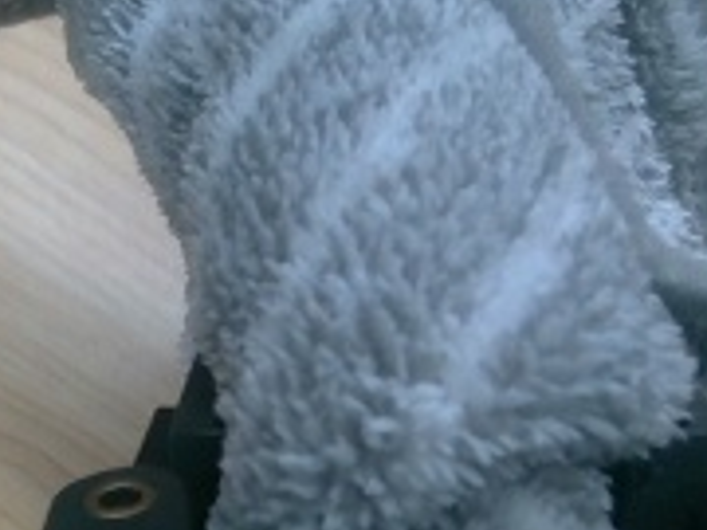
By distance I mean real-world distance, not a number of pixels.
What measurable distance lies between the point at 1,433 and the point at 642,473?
165 millimetres

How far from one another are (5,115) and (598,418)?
208 millimetres

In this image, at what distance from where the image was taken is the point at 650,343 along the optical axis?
2.96 inches

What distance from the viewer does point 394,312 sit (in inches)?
2.71

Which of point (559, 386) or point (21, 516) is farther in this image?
point (21, 516)

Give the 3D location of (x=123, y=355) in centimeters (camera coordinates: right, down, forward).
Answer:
(-5.6, 2.2, 20.8)

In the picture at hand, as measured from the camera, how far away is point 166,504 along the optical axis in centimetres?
7.1

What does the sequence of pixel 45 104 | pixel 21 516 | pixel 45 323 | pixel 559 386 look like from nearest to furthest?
pixel 559 386 < pixel 21 516 < pixel 45 323 < pixel 45 104

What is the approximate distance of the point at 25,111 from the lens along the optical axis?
0.236 meters

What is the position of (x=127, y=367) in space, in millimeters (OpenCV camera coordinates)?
(-55, 25, 206)

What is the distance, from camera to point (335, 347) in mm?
68

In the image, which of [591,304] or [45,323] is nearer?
[591,304]

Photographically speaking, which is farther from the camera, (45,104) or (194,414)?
(45,104)

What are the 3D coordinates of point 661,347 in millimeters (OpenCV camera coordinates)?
(27, 7, 76)

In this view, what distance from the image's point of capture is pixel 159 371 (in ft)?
0.678

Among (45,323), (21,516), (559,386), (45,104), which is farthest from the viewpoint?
(45,104)

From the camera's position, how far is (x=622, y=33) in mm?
99

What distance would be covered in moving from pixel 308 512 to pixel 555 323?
2.6cm

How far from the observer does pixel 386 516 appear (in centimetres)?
6.6

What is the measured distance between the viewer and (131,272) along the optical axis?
217 millimetres
